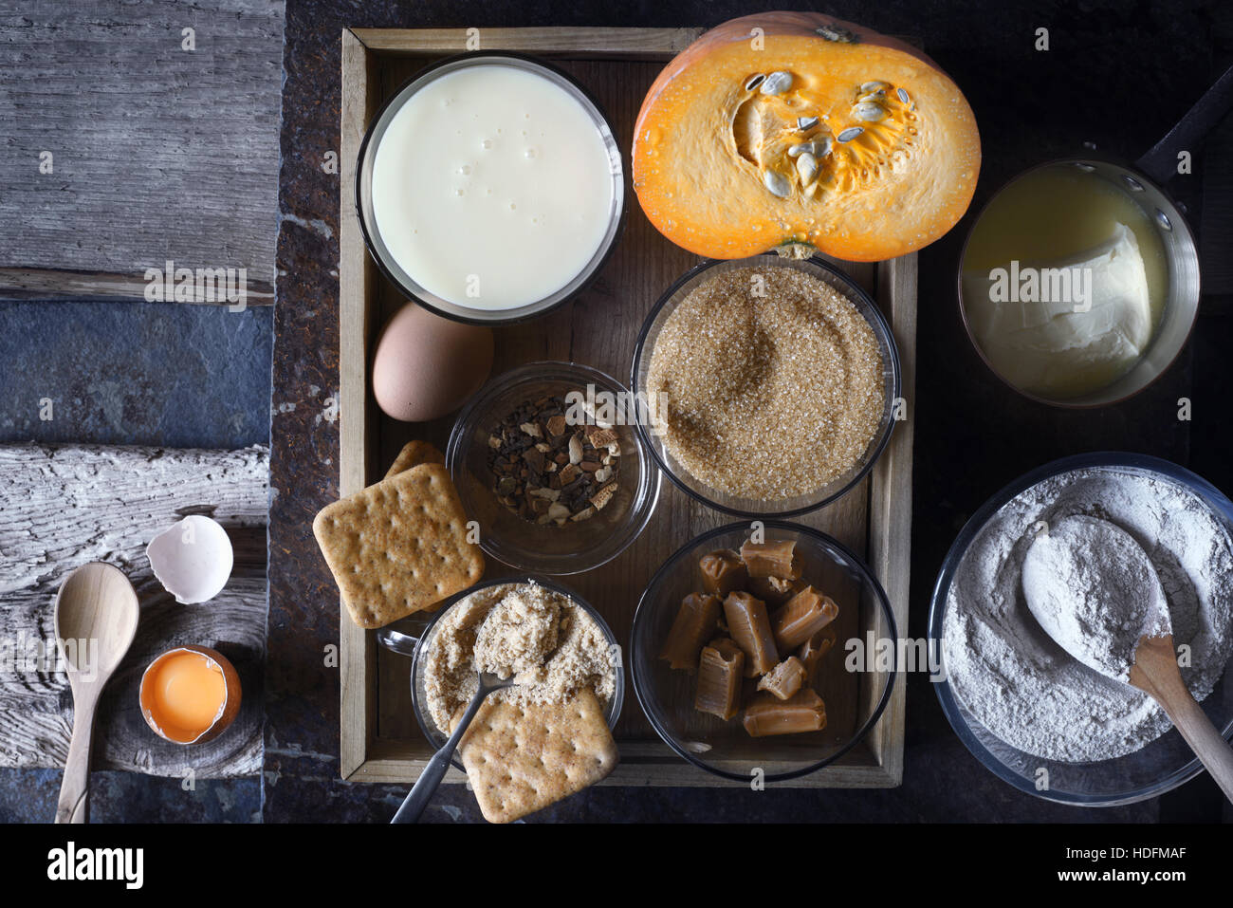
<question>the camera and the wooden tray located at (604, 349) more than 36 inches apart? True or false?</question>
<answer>False.</answer>
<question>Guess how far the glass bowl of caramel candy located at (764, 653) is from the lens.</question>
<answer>Roughly 20 inches.</answer>
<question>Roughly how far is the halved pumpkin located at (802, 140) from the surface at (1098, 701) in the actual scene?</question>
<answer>Roughly 11 inches.</answer>
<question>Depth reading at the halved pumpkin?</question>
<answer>Roughly 18 inches.</answer>
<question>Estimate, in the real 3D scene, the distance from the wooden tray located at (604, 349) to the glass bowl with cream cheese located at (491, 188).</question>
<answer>Roughly 4 inches.</answer>
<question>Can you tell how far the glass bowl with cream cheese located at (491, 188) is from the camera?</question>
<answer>Roughly 19 inches.</answer>
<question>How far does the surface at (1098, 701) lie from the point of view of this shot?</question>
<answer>Roughly 20 inches.</answer>
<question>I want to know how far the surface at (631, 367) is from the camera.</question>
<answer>Roughly 21 inches.</answer>
